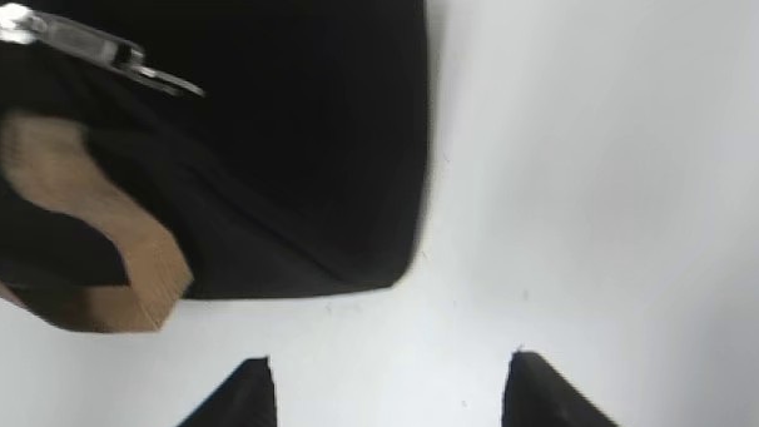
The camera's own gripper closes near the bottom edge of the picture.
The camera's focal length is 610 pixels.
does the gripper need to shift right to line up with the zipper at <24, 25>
No
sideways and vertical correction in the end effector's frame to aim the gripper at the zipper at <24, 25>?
0.092 m to the left, 0.067 m up
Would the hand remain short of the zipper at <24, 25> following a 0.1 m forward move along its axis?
No
